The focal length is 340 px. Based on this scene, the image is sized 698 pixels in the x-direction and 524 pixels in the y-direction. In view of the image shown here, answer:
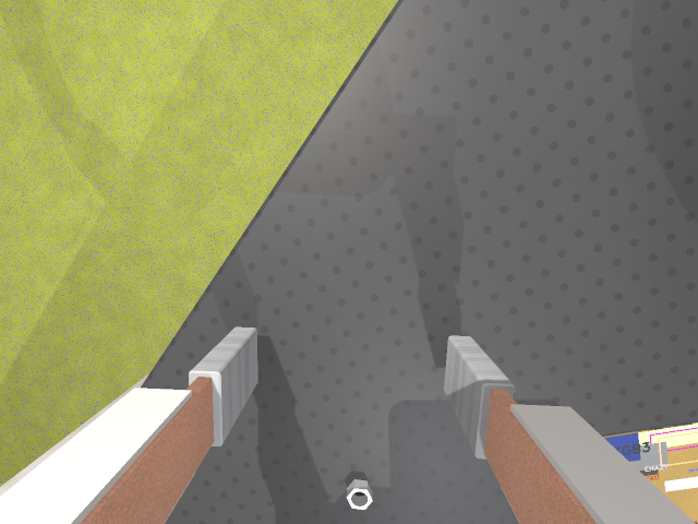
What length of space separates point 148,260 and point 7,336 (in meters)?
0.530

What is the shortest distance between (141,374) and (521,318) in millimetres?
1208

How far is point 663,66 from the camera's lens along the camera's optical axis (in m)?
0.118

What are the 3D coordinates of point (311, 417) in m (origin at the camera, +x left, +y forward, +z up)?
(0.016, 0.144, -0.066)

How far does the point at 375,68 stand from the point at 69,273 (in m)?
1.231

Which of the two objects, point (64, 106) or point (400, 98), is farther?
point (64, 106)

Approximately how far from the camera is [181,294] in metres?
1.009

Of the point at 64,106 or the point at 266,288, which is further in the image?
the point at 64,106

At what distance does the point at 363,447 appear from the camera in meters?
0.145

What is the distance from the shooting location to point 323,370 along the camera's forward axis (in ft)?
0.460

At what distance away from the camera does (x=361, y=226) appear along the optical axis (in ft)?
0.429

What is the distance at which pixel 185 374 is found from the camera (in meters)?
0.143

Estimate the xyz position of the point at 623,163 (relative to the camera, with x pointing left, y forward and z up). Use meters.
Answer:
(-0.099, 0.123, 0.036)

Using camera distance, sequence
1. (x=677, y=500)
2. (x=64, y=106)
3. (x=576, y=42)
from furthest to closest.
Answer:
(x=64, y=106) → (x=677, y=500) → (x=576, y=42)

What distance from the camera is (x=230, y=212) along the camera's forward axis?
3.168 feet

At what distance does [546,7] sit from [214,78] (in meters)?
0.991

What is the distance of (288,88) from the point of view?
90.9 cm
